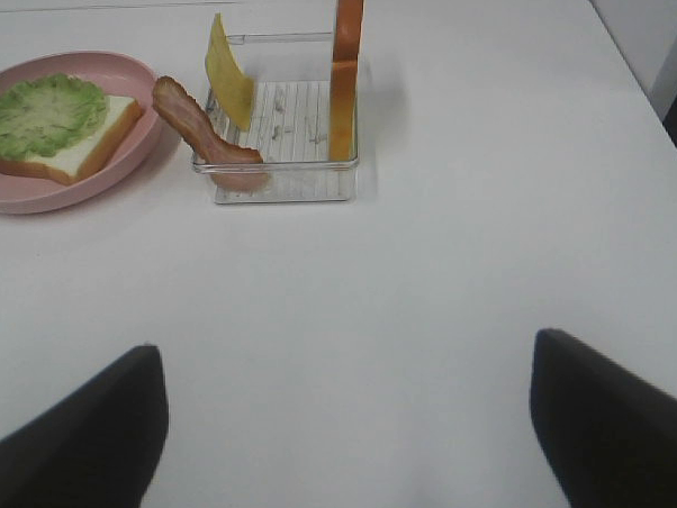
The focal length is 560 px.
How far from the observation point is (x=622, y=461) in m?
0.089

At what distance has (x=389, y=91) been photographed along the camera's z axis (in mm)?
562

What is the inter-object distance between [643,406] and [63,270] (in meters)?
0.440

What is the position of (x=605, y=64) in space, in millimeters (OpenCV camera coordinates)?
(273, -194, 572)

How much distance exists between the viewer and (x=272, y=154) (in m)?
0.513

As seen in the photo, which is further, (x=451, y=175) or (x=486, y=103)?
(x=486, y=103)

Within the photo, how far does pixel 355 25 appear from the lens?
408mm

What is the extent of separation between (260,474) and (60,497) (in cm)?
27.8

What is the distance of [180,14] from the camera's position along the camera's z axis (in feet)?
2.203

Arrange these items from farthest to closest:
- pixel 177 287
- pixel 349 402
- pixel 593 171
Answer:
pixel 593 171 > pixel 177 287 > pixel 349 402

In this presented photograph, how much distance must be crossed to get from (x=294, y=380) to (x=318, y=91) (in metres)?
0.314

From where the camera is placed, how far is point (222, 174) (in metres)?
0.451

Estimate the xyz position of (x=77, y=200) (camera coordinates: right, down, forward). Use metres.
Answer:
(-0.217, -0.045, 0.469)

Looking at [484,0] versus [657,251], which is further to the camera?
[484,0]

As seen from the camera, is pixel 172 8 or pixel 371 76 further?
pixel 172 8

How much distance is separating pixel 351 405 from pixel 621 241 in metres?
0.245

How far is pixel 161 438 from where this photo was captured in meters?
0.117

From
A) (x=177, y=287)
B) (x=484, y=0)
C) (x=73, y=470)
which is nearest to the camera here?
(x=73, y=470)

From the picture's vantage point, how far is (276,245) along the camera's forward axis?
44.7 centimetres

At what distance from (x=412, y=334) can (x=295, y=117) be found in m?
0.260

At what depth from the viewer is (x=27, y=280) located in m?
0.437

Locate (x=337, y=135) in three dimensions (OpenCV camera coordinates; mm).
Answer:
(0, -97, 453)

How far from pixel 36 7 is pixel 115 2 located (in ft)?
0.320
